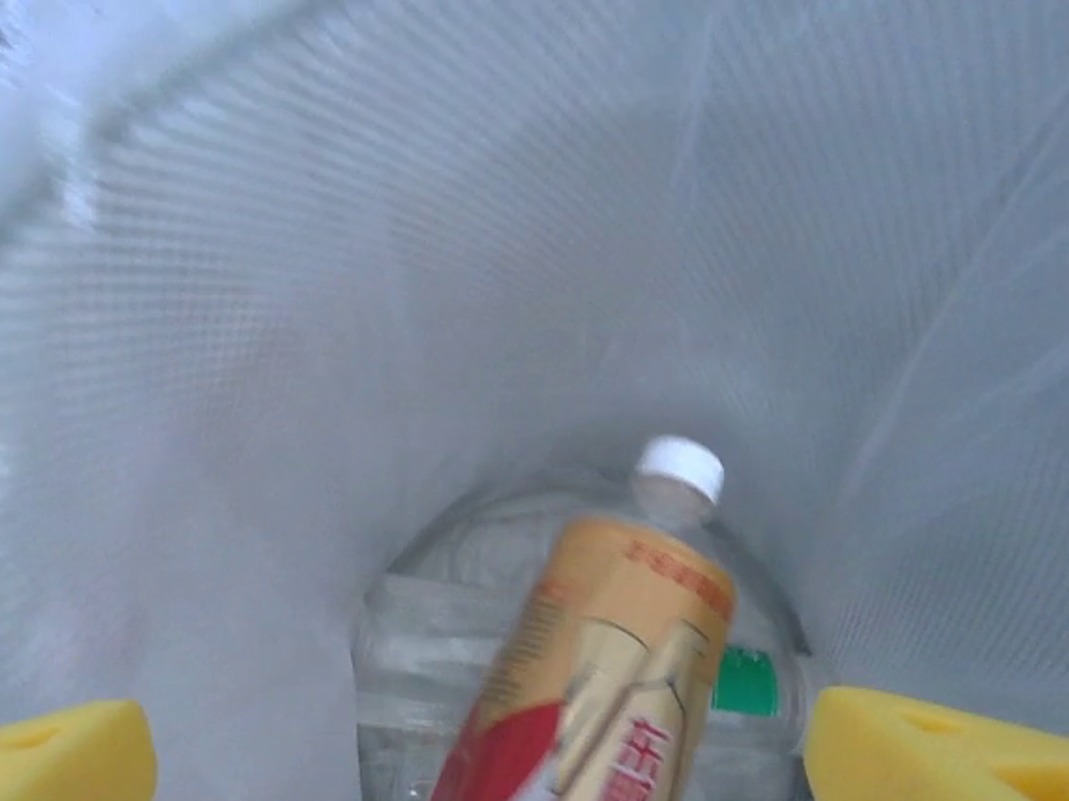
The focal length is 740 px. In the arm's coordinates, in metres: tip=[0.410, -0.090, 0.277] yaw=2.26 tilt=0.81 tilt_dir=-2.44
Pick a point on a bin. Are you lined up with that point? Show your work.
Bin: at (244, 376)
Spot straight below the gripper: (485, 730)
Gap right in the picture ~ -0.059 m
Gap up in the picture ~ 0.085 m
Picture right, in the arm's axes = (cos(yaw), sin(yaw)) = (cos(2.26), sin(2.26)) = (-0.636, 0.772)
Picture up, in the arm's axes = (-sin(yaw), cos(yaw)) = (-0.772, -0.636)
Move = gap right * picture right + gap up * picture up = -0.059 * (-0.636, 0.772) + 0.085 * (-0.772, -0.636) = (-0.028, -0.100) m
Target = tip + move = (0.410, -0.090) + (-0.028, -0.100) = (0.382, -0.190) m
Length of the move = sqrt((-0.028)**2 + (-0.100)**2) = 0.104 m
Lined up (within 0.02 m)? 0.104 >= 0.02, so no
